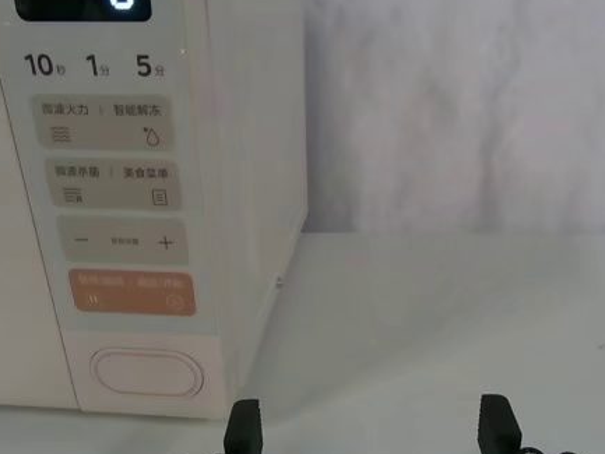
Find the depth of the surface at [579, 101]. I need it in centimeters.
Roughly 53 cm.
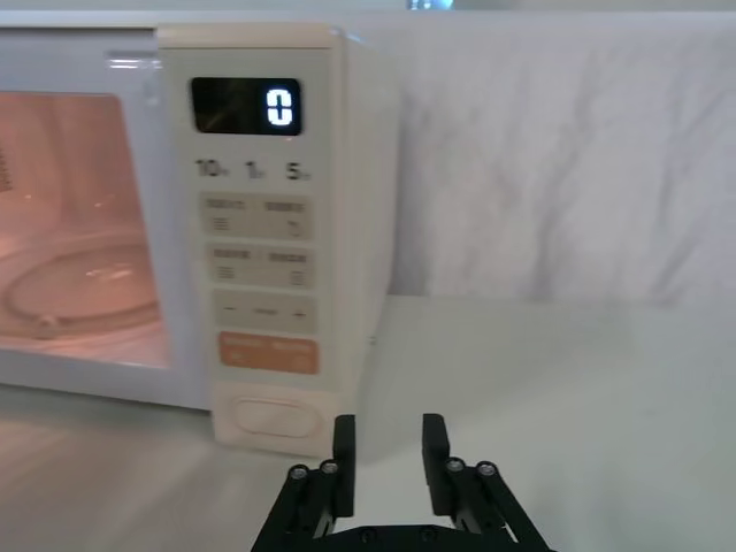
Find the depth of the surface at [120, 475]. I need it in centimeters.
Roughly 28 cm.
